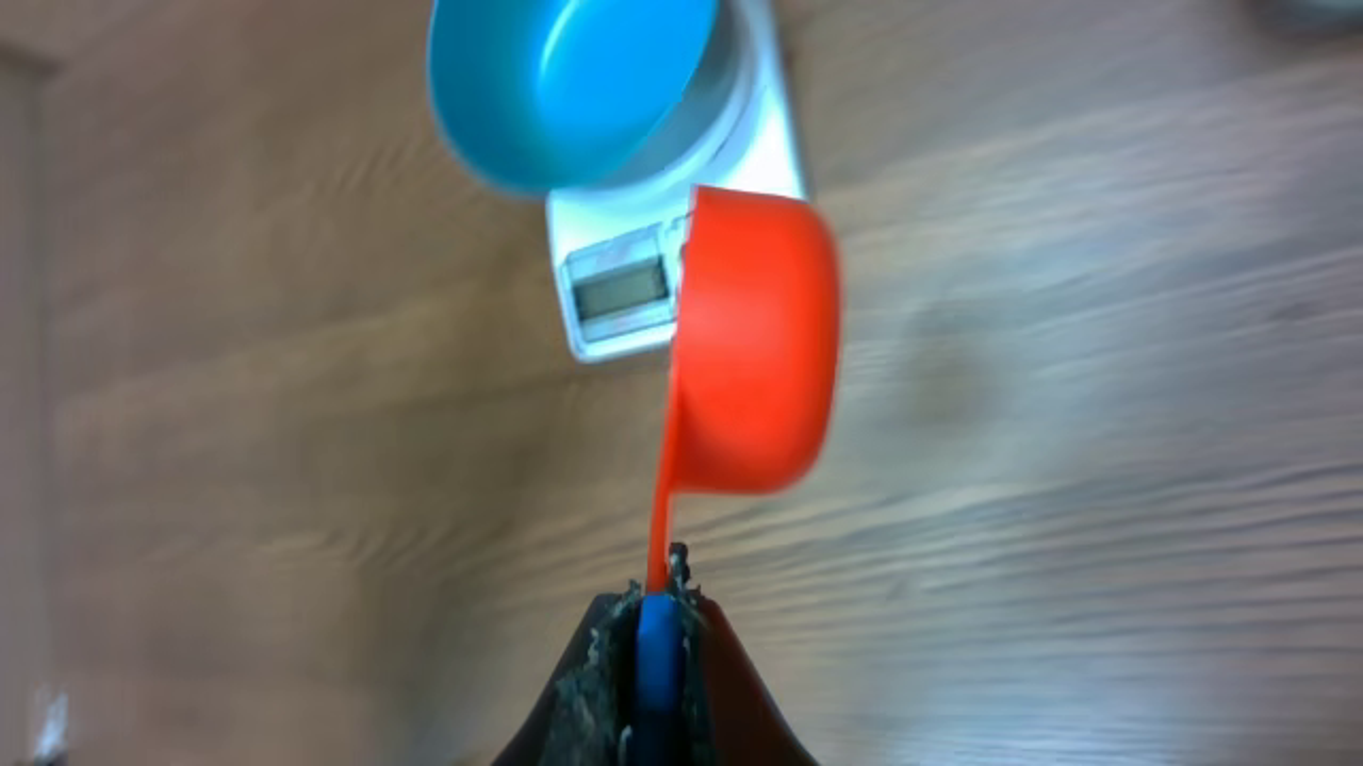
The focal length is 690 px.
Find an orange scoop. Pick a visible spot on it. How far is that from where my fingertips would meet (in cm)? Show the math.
Where the fingertips would meet: pixel (674, 634), depth: about 9.5 cm
Orange scoop: pixel (754, 347), depth: about 11.2 cm
Ahead = object depth - fingertip depth = 11.2 - 9.5 = 1.7 cm
Right of the fingertips: about 1.3 cm
Down from the fingertips: about -4.0 cm
Total distance = sqrt(ahead^2 + right^2 + down^2) = sqrt(1.7^2 + 1.3^2 + (-4.0)^2) = 4.5 cm
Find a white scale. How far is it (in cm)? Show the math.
Location: (720, 145)
Edges: (565, 321), (783, 76)
Size in pixels = sqrt((783 - 565)^2 + (321 - 76)^2) = 328 px
True size: about 18.3 cm
Depth = focal length * true size / size in pixels = 690 * 18.3 / 328 = 38.5 cm
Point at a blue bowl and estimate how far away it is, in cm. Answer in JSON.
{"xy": [561, 73], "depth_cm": 40.0}
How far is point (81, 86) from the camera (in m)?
0.748
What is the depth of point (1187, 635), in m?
0.290
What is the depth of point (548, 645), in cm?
44.0
